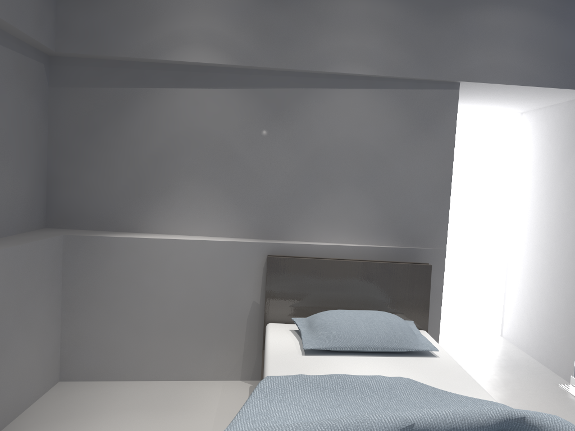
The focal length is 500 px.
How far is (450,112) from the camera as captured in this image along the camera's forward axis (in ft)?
10.7

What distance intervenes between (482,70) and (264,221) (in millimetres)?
1717

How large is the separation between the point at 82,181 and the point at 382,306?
207 cm

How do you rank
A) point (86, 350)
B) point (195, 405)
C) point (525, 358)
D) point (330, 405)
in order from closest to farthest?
point (330, 405), point (195, 405), point (86, 350), point (525, 358)

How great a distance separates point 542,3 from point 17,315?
3615 mm

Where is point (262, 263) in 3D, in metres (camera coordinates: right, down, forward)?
(-0.16, 0.30, 3.16)

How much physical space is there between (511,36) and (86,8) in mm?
2682

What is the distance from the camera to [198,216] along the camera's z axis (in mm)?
3260

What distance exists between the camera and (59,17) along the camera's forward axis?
3.03 m

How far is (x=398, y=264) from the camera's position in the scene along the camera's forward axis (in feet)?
10.2

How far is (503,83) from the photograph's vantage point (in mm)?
3238

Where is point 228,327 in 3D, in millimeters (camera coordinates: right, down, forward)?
(-372, 710, 3158)

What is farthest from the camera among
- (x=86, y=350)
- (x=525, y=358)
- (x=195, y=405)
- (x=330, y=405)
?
(x=525, y=358)

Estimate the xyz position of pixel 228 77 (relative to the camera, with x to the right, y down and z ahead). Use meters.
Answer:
(-0.38, -0.89, 3.20)

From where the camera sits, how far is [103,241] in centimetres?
300

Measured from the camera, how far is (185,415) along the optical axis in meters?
2.70

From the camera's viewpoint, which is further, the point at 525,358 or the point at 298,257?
the point at 525,358

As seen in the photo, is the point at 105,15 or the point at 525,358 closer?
the point at 105,15

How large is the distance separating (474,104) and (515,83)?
829 millimetres

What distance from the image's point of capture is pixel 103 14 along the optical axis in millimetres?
3044

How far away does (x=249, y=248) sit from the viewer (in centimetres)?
313

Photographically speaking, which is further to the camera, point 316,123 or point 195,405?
point 316,123

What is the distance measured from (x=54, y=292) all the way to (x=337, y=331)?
1652 millimetres
